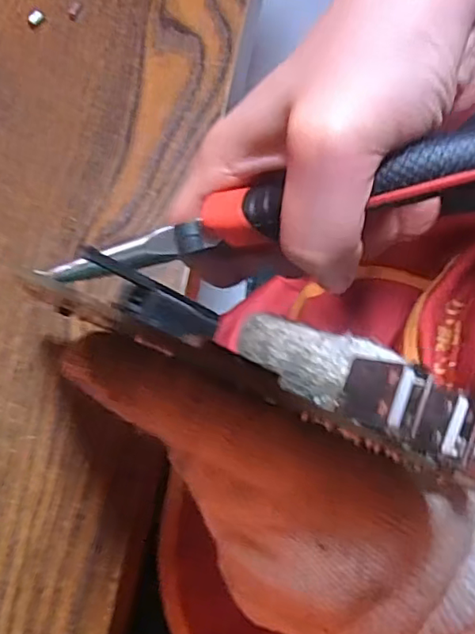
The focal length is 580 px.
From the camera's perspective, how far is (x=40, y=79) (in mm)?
302

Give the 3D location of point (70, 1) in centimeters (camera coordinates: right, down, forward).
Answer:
(-9.6, -18.2, 31.5)

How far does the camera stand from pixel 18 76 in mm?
303

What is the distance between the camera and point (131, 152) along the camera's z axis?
0.955 feet

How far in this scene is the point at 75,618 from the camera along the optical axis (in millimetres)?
241

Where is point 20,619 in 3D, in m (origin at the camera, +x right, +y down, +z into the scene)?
(-0.088, 0.119, 0.241)

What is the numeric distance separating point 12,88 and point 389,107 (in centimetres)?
24.2

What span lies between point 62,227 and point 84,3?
5.41 inches

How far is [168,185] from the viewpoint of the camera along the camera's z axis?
28.5 cm

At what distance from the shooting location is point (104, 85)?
301mm

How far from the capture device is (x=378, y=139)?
0.14 meters

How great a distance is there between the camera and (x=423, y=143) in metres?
0.14

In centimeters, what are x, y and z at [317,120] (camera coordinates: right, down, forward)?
(1.8, -4.7, 13.3)

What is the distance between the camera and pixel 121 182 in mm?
287
